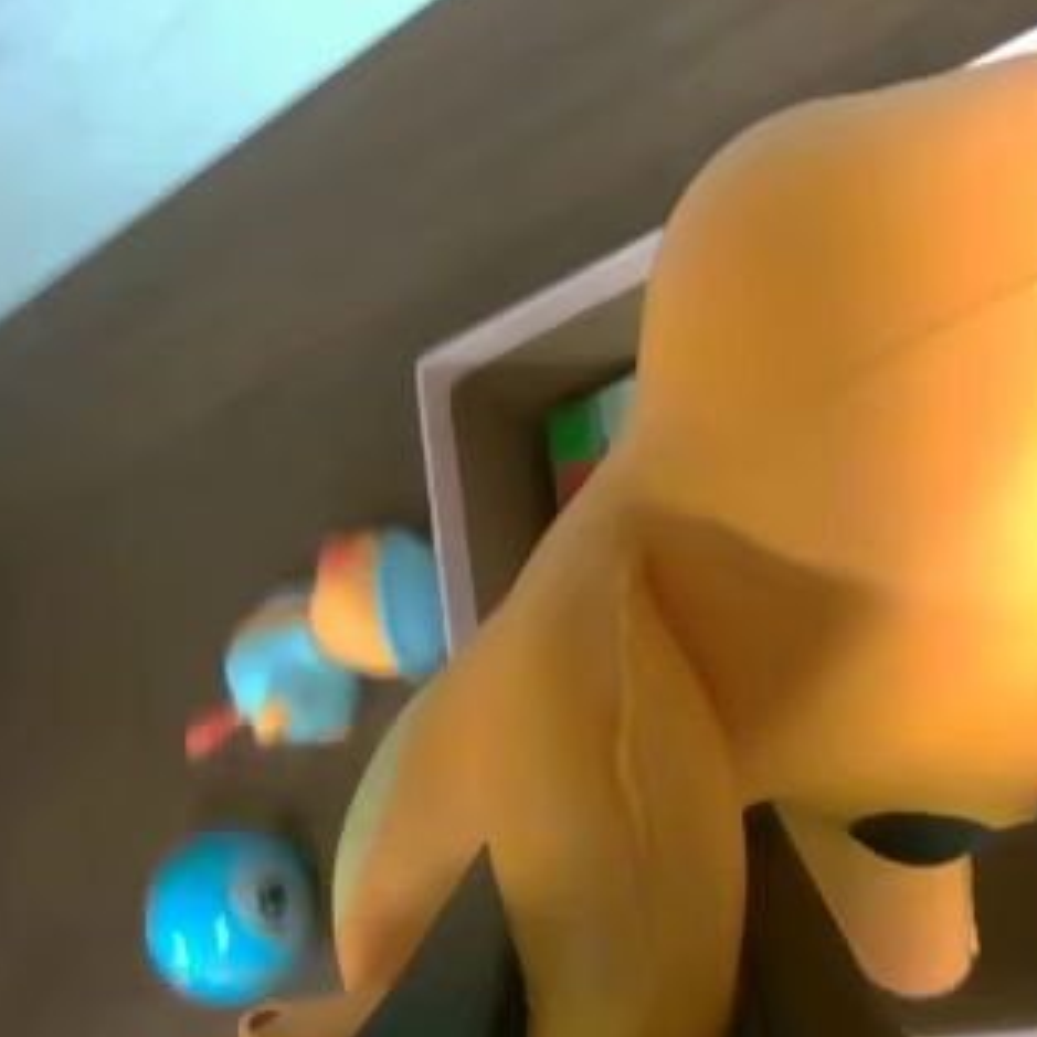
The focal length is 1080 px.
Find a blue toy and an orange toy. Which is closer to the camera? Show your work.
Blue toy: pixel (230, 902), depth ≈ 37.9 cm
Orange toy: pixel (959, 558), depth ≈ 7.9 cm
Comparison: 7.9 < 37.9
Answer: orange toy
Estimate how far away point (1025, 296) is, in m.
0.079
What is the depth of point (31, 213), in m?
0.611
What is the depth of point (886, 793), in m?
0.088
